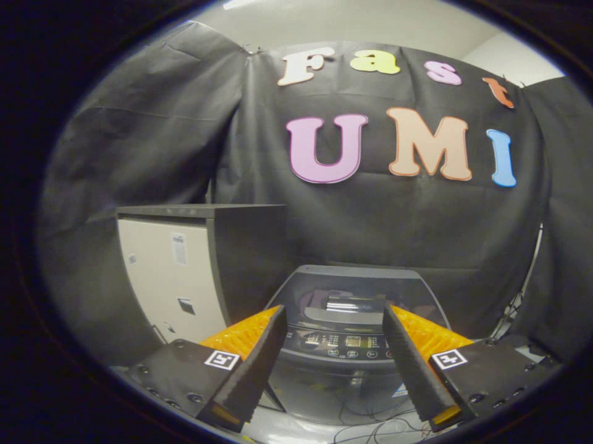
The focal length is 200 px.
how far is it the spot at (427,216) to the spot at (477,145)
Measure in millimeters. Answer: My estimate is 415 mm.
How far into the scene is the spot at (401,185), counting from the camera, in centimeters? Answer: The spot at (401,185) sits about 58.9 cm away.
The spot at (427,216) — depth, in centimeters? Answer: Estimated at 57.1 cm.
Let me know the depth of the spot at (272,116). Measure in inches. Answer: It's about 27.6 in away.
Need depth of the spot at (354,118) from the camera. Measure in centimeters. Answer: 61.2 cm.
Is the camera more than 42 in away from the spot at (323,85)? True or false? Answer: False.
